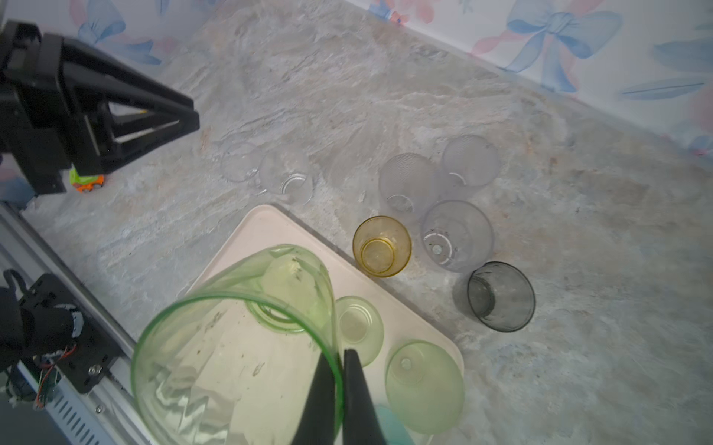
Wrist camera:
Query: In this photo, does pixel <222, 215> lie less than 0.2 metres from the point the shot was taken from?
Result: no
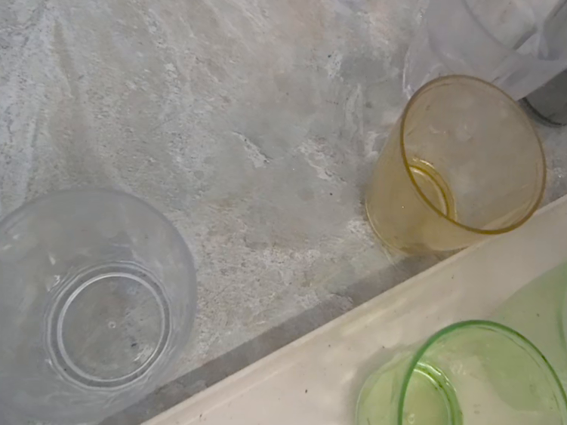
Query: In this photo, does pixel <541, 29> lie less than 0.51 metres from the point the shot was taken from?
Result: yes
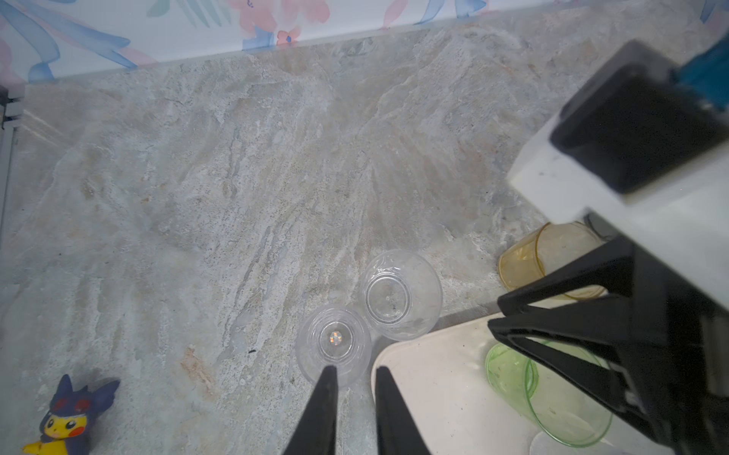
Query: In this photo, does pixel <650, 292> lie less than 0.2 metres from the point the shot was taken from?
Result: yes
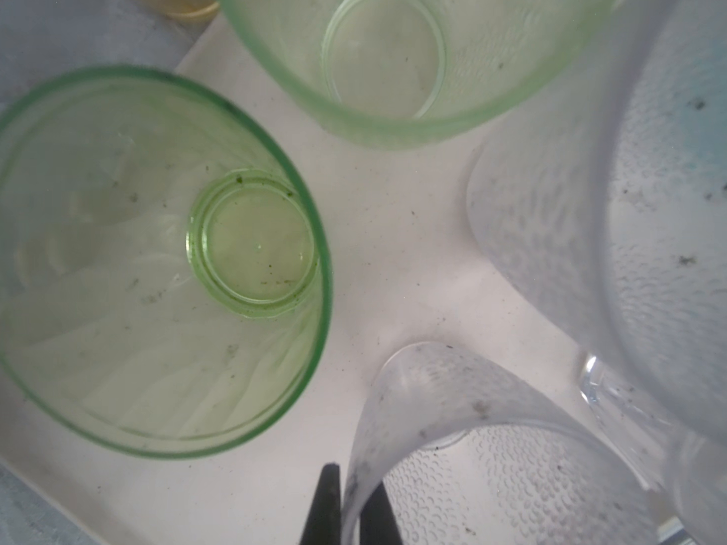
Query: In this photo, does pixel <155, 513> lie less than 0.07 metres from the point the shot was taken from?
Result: no
